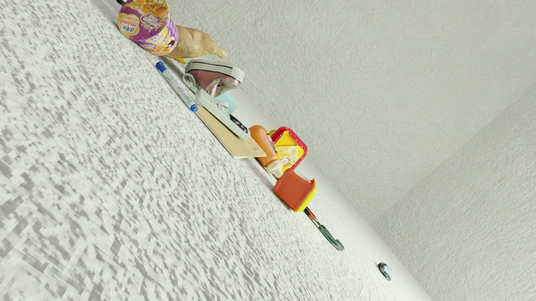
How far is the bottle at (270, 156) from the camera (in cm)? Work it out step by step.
Endpoints: (253, 125), (277, 178)
Physical size: about 14.8 cm
Size in pixels = sqrt((277 - 253)^2 + (178 - 125)^2) = 58 px
Focal length: about 380 px
Distance from the camera = focal length * physical size / size in pixels = 380 * 14.8 / 58 = 97.0 cm
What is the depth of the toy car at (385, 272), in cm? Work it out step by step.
Endpoints: (379, 263), (391, 279)
Physical size: about 7.3 cm
Size in pixels = sqrt((391 - 379)^2 + (279 - 263)^2) = 20 px
Distance from the camera = focal length * physical size / size in pixels = 380 * 7.3 / 20 = 138.7 cm
